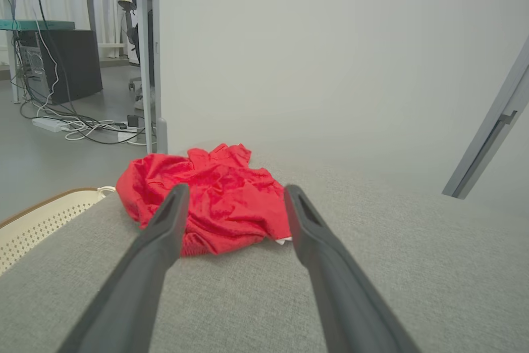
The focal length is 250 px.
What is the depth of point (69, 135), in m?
1.32
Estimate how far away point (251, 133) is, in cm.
84.3
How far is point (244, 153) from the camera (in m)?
0.43
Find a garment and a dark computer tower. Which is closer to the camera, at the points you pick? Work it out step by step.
Garment: at (236, 205), depth ≈ 29.0 cm
Dark computer tower: at (70, 44), depth ≈ 163.0 cm
Compare the depths: 29.0 < 163.0
Closer: garment
